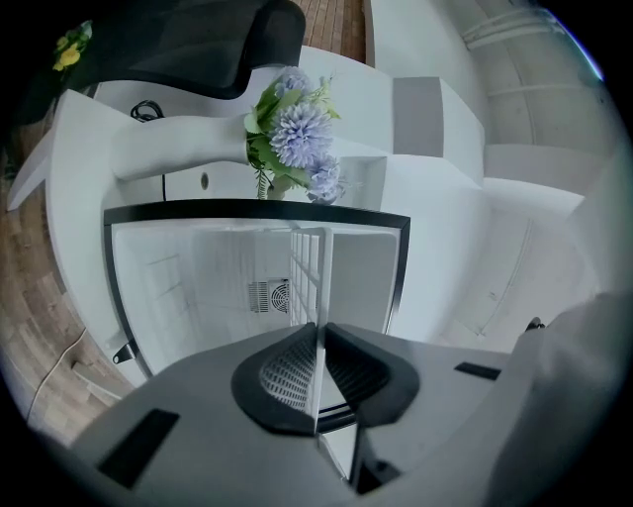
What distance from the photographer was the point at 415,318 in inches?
39.36

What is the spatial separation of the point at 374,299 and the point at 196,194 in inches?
23.17

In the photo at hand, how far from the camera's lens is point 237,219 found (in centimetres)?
14.4

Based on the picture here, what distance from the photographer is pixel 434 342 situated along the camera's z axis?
1.44 metres

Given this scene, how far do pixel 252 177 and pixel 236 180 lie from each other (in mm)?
62

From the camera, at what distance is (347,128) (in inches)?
16.63

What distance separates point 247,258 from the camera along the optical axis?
0.34 m

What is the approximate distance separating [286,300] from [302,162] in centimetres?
34.1

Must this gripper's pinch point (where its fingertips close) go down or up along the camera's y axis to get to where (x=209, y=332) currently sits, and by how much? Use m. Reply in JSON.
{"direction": "down", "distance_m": 0.165}

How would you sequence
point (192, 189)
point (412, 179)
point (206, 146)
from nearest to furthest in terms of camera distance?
point (206, 146) < point (192, 189) < point (412, 179)

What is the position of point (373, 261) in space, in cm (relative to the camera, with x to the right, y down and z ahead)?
(9.4, 1.6, 24.3)

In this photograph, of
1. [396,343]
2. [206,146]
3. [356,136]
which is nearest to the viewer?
[396,343]

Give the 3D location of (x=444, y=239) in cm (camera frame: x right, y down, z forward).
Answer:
(81.2, -8.4, 78.7)

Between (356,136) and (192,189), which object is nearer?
(192,189)

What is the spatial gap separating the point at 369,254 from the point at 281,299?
0.845 feet

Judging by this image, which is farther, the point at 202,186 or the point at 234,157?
the point at 202,186

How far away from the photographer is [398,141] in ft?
1.54

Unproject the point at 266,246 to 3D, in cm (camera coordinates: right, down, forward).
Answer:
(-12.4, -1.5, 34.7)

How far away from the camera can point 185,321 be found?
26.0 cm

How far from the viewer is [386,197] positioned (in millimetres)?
581

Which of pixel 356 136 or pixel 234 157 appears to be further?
pixel 356 136

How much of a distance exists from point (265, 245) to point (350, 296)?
0.744 ft

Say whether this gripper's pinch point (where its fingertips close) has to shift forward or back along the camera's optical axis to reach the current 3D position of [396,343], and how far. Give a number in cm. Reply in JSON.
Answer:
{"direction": "back", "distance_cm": 3.8}

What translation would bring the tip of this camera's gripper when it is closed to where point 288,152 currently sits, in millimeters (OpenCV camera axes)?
(-33, -138, 3)

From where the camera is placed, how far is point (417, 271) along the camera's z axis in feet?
2.63

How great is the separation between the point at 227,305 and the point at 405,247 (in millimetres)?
413

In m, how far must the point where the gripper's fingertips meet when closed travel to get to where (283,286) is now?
0.28
